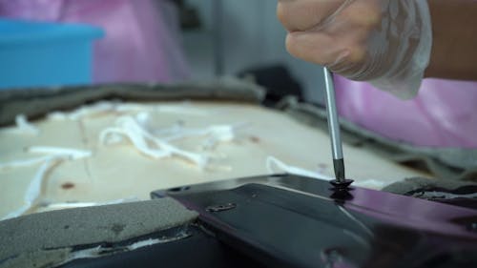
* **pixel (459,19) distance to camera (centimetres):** 75.3
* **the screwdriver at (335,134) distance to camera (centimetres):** 62.7
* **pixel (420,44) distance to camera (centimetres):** 70.5
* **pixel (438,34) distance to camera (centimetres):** 75.0
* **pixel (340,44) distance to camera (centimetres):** 64.2
